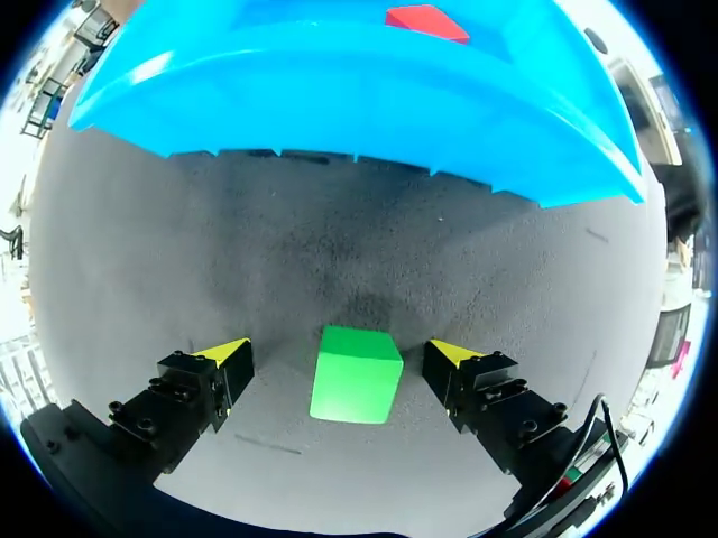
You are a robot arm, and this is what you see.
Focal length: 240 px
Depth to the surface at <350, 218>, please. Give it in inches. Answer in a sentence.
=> The surface at <350, 218> sits 3.9 in from the camera.
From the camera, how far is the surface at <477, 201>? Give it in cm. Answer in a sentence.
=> Relative to the camera, the surface at <477, 201> sits at a depth of 9.8 cm.
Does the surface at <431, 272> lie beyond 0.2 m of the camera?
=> No
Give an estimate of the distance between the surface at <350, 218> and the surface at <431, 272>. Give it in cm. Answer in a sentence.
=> distance from the surface at <350, 218> to the surface at <431, 272> is roughly 4.3 cm
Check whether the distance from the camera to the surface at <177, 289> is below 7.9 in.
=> Yes
